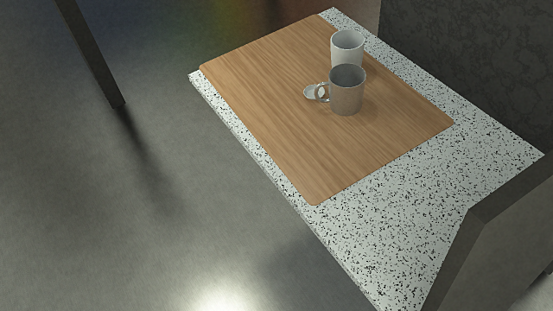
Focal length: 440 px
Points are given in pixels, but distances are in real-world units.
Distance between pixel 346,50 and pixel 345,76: 6.4 centimetres
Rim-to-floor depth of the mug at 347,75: 9.4 centimetres
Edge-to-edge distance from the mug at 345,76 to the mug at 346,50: 4.1 centimetres
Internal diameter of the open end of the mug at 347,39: 8.1 centimetres
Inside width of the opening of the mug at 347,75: 8.6 centimetres
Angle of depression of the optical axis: 51 degrees
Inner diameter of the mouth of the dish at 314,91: 5.2 centimetres
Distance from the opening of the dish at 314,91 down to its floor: 1.0 centimetres
